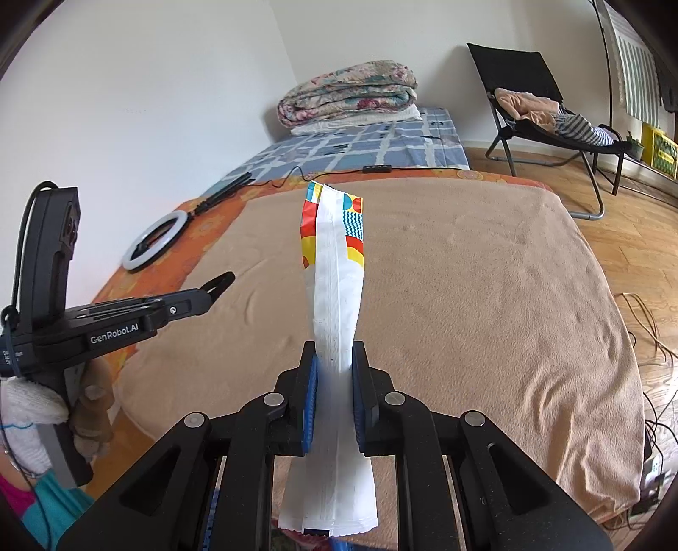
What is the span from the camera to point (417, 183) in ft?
1.445

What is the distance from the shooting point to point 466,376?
0.197 meters

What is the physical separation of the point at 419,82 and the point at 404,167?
48.29 inches

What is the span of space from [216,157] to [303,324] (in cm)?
106.0

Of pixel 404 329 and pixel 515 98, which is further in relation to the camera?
pixel 515 98

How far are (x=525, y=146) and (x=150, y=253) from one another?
81.09 inches

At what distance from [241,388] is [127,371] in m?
0.219

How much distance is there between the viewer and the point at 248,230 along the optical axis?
1.555 feet

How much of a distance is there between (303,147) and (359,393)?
110.6 centimetres

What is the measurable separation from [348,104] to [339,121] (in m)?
0.102

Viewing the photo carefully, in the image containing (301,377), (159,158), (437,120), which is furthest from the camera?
(437,120)

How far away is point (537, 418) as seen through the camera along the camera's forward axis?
146 millimetres

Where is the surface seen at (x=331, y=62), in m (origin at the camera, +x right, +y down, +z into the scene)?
(-0.015, -1.479, 1.294)

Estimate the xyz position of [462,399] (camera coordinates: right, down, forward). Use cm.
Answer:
(10.7, 9.8, 18.4)

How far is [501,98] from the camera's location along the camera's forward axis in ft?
2.587

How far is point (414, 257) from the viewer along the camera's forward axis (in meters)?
0.316

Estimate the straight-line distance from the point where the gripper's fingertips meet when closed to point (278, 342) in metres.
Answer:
0.158

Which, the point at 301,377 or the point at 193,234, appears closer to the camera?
the point at 301,377

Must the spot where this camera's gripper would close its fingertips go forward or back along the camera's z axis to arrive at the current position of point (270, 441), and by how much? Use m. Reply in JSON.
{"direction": "back", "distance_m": 0.068}

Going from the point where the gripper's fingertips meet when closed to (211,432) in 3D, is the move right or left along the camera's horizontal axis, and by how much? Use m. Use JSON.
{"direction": "left", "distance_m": 0.038}

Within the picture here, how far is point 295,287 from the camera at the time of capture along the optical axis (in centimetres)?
32.9

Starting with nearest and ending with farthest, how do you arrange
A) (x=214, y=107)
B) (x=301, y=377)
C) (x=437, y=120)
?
1. (x=301, y=377)
2. (x=214, y=107)
3. (x=437, y=120)

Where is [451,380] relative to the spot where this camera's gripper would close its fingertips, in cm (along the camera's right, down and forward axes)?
(10.1, 4.9, 6.9)

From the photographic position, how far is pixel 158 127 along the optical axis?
68.3 cm

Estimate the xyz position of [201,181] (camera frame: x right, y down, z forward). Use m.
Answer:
(-0.560, -0.426, 0.944)

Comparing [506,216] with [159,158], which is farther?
[159,158]

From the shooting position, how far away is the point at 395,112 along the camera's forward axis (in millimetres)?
1058
